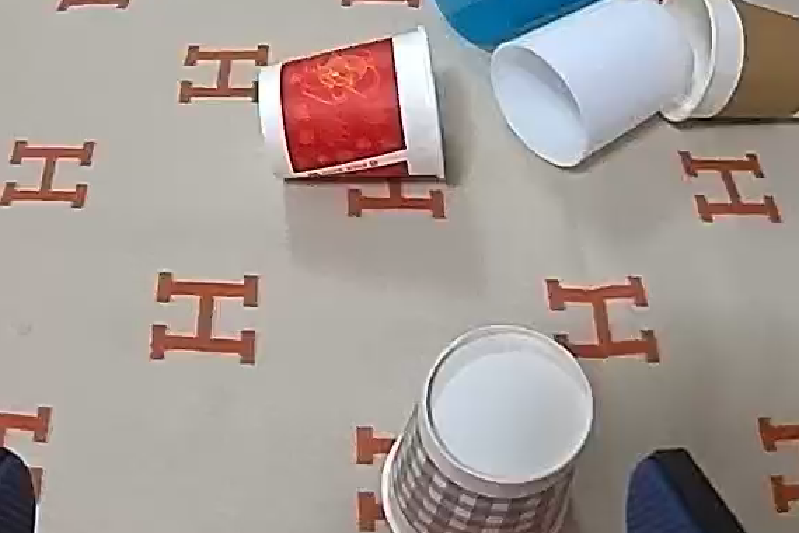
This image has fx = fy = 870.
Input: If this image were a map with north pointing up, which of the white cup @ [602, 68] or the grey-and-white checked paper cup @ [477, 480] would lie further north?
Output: The white cup.
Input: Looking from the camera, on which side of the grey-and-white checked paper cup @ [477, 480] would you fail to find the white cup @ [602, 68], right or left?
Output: Left.
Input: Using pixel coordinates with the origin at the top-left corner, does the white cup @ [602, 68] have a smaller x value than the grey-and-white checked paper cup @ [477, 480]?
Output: No.
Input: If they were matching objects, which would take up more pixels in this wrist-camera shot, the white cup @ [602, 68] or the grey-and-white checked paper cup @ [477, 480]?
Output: The grey-and-white checked paper cup.
